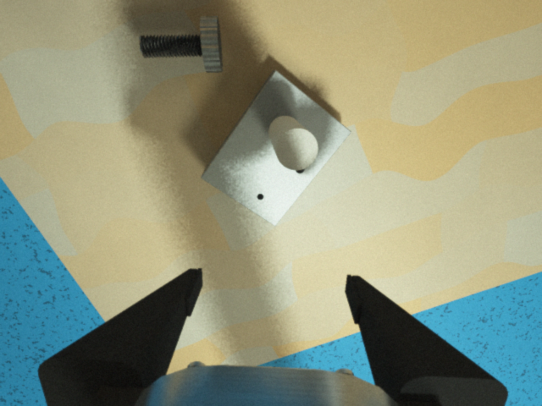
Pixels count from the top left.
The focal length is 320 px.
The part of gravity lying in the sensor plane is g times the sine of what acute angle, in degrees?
22°.
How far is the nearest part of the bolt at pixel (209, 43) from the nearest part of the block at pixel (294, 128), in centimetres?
2.4 cm.
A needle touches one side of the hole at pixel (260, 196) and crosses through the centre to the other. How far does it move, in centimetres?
0.4 cm.
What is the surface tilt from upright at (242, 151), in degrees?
90°.
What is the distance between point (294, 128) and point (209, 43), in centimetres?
7.2 cm.
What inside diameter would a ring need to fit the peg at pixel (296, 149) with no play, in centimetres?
2.0 cm.
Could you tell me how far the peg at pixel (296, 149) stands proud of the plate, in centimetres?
5.1 cm.
